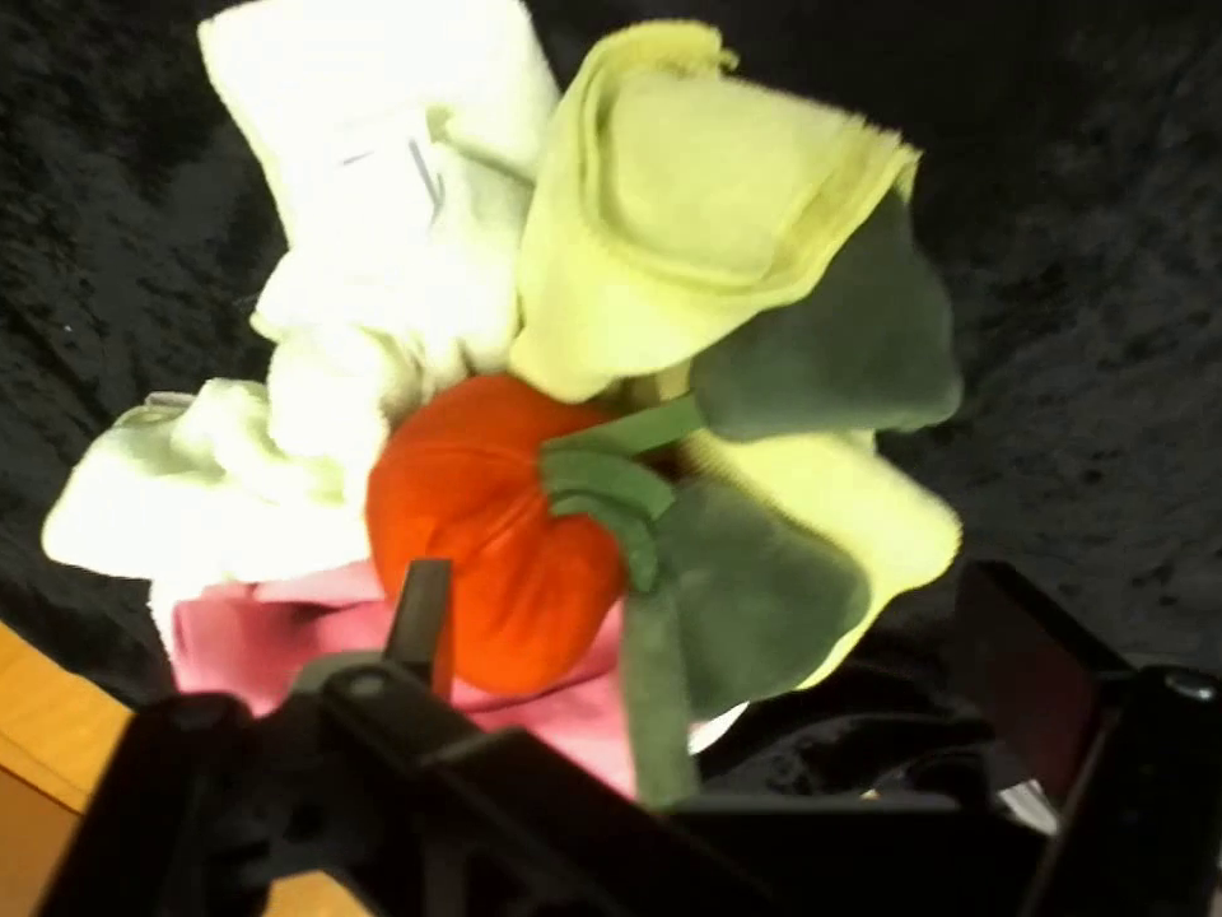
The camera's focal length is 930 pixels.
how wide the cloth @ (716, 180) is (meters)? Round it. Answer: 0.07 m.
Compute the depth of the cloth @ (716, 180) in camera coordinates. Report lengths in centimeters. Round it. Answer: 21 cm.
